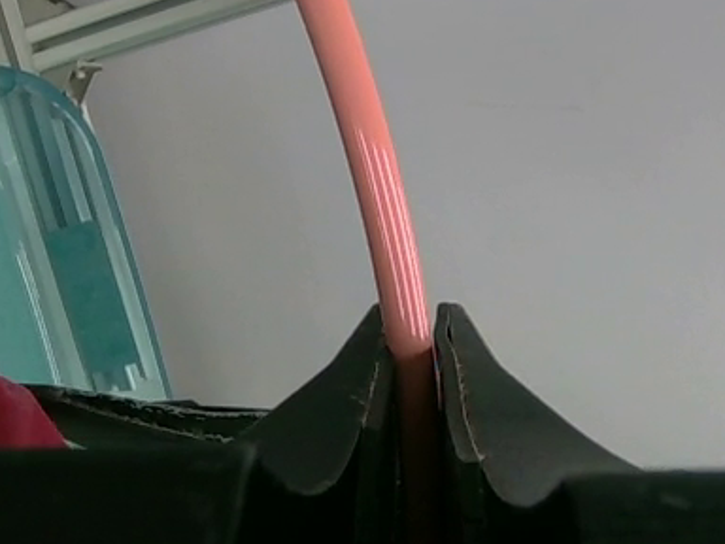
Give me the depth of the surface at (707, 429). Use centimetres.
Its depth is about 67.0 cm.
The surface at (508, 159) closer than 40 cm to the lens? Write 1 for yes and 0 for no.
0
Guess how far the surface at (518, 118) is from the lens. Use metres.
0.653 m, roughly.
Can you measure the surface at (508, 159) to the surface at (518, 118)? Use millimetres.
Around 39 mm, point to point.
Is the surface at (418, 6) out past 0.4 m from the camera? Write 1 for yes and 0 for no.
1
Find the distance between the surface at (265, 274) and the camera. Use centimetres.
That's 76.3 cm.
